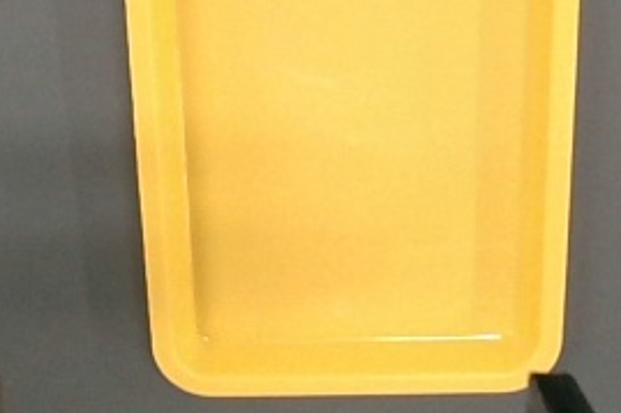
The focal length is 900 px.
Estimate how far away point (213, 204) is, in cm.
58.1
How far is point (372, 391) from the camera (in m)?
0.589
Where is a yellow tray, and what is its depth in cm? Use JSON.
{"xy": [354, 40], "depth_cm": 55.3}
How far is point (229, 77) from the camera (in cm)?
55.9
